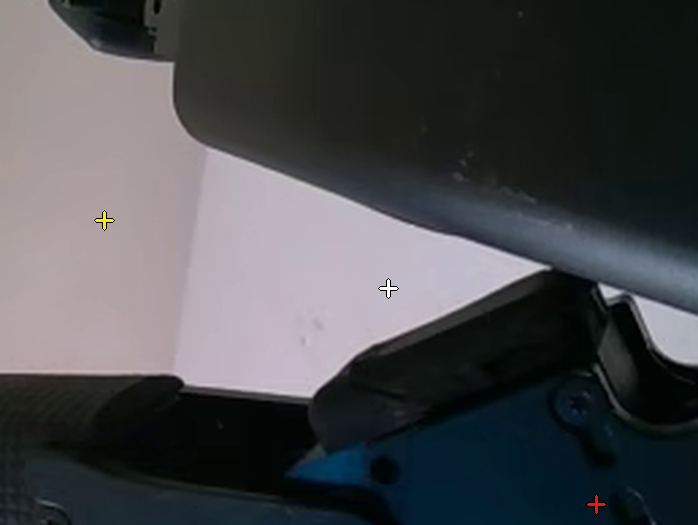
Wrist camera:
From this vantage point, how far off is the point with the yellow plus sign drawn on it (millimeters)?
697 millimeters.
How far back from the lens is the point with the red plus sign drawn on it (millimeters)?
84 millimeters.
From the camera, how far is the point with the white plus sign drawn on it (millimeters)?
436 millimeters.
